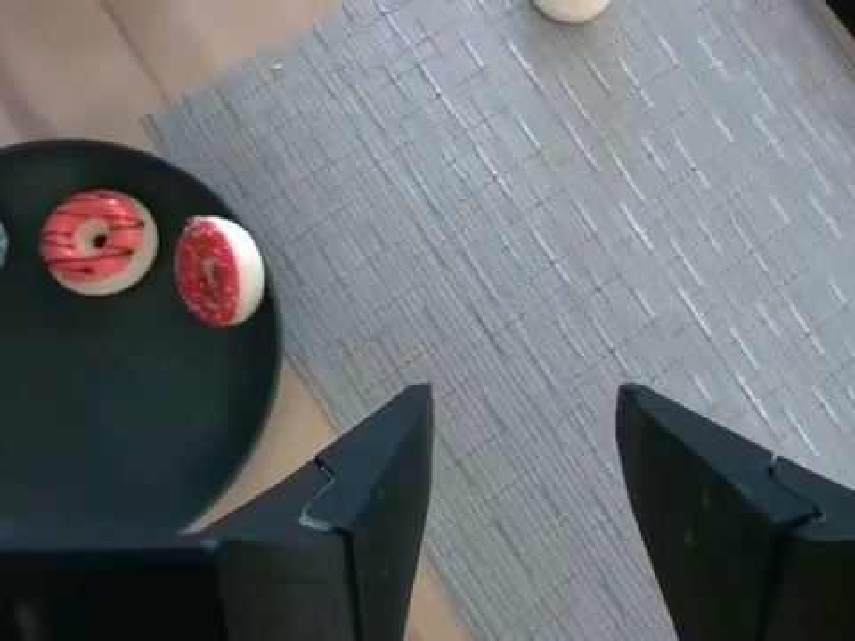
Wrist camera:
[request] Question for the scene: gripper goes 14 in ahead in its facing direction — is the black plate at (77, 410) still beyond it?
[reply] No
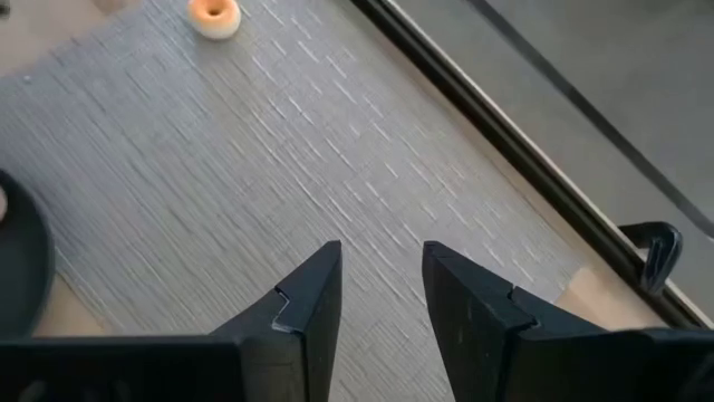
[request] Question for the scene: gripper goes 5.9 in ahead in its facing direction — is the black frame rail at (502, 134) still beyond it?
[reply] Yes
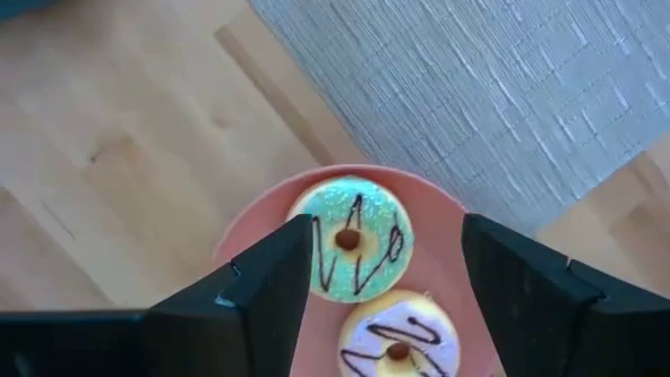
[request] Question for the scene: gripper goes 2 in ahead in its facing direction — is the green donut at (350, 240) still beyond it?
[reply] Yes
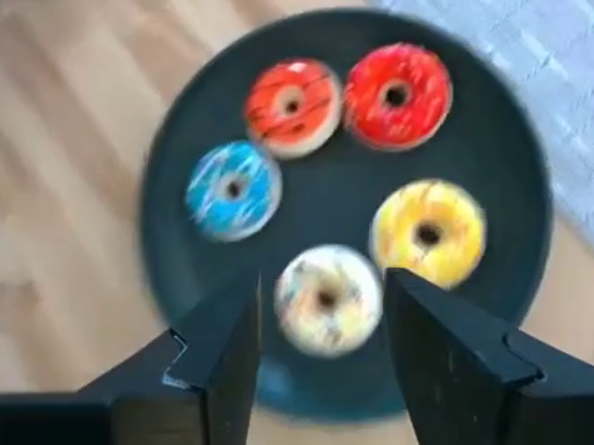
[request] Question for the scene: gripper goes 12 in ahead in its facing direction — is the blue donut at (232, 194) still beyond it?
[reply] No
